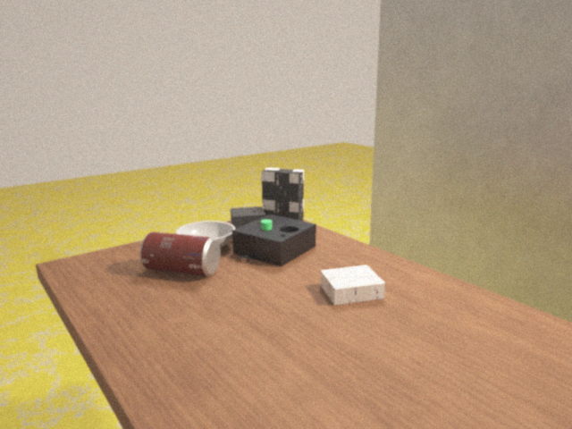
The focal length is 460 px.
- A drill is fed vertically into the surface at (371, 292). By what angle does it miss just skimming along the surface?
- 0°.
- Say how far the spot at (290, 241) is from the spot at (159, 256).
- 9.0 in.
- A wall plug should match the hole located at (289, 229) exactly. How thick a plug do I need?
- 1.4 in.
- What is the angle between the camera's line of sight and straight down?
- 73°.
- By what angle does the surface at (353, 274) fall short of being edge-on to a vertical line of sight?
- 90°.
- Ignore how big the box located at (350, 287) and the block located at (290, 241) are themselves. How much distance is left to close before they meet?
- 3.9 in.
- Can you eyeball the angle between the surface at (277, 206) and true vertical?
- 0°.
